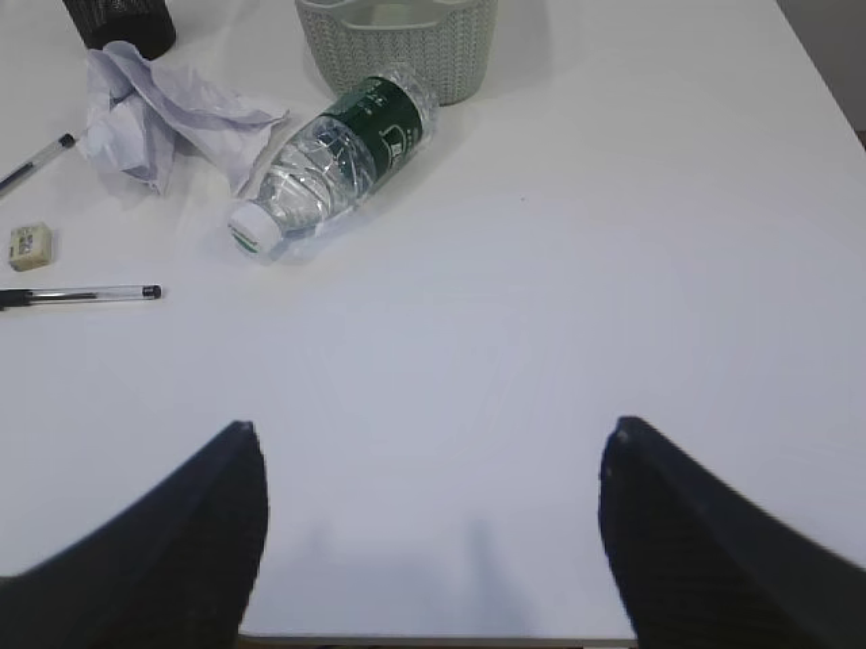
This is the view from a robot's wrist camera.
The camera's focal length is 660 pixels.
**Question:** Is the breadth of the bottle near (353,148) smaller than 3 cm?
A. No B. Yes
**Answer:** A

